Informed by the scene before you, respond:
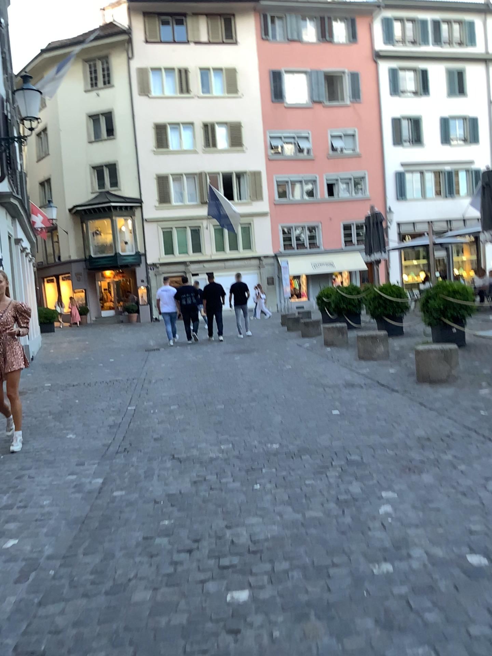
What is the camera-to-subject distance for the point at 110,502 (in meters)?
3.49

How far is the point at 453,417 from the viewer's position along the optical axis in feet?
15.5

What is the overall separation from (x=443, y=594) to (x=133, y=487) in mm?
2194

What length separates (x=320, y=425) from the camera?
479cm

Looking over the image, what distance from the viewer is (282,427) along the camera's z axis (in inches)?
189

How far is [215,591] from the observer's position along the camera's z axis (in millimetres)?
2330

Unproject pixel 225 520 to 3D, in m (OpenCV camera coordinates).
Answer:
(-0.11, 1.10, 3.02)

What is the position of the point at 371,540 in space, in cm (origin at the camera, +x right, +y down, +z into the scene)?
(61, 106, 264)

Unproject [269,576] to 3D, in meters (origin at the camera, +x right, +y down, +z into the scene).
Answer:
(0.11, 1.12, 2.40)

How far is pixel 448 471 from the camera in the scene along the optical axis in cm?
348

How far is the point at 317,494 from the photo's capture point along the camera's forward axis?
3264 millimetres

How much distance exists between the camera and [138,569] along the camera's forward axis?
2.60m

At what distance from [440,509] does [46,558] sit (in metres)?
2.09

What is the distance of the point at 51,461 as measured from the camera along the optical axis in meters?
4.47

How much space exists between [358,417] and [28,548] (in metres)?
3.01
